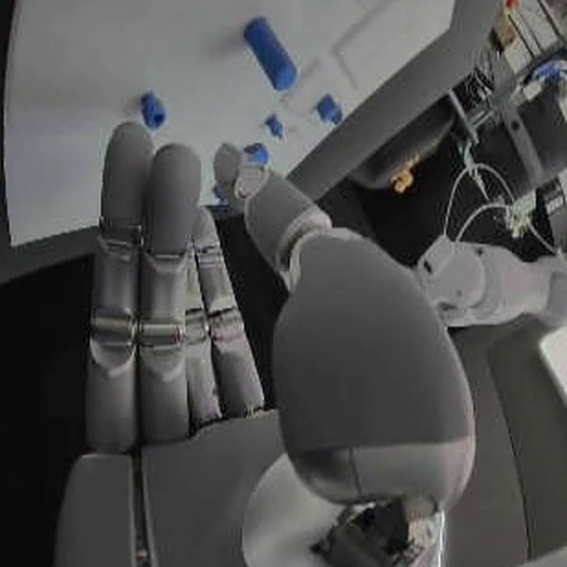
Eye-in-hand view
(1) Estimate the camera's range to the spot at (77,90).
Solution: 82 mm.
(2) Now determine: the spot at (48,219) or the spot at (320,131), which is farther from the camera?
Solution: The spot at (320,131).
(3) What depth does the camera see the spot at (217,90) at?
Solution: 157 mm.
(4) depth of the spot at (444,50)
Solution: 296 mm.
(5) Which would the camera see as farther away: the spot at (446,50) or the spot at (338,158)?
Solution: The spot at (338,158).
